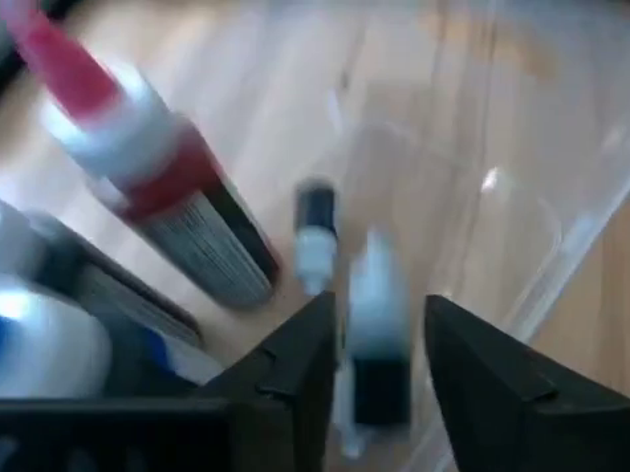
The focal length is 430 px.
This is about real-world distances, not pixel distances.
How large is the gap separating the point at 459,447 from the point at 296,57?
235 mm

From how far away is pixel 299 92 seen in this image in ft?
0.795

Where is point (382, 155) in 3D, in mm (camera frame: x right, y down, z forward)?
(33, -39, 207)

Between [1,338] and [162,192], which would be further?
[162,192]

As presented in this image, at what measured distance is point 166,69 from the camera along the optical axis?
0.282 metres

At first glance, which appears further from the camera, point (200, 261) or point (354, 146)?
point (354, 146)

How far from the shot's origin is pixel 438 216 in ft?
0.601

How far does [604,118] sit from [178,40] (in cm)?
26.1

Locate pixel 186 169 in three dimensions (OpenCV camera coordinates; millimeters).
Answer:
(-34, -18, 117)

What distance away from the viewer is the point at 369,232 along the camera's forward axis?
7.37 inches

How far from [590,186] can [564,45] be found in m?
0.091

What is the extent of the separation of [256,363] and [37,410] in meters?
0.037

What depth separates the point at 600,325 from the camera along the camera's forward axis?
0.146 meters

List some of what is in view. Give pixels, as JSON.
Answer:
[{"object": "tiny food coloring bottle", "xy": [377, 346]}]

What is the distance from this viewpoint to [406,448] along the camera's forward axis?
14.2cm

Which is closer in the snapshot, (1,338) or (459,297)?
(1,338)

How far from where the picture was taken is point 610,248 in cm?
15.9

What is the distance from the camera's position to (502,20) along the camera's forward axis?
0.775ft
